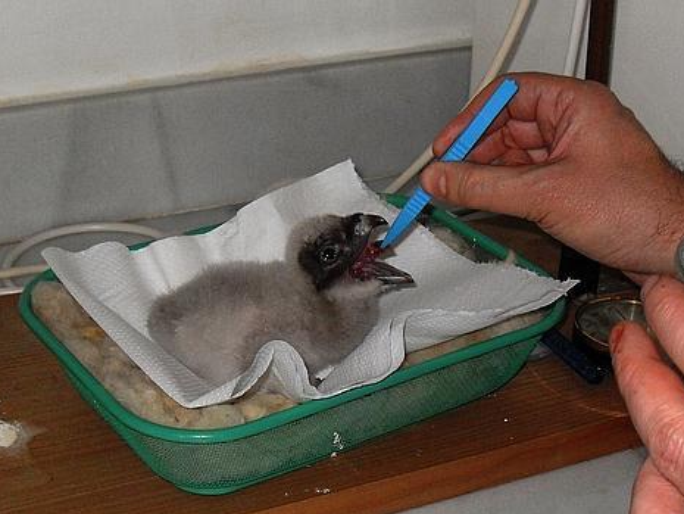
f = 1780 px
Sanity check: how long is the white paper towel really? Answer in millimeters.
292 mm.
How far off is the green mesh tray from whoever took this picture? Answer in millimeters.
922 mm.
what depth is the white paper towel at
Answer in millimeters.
1087 mm.
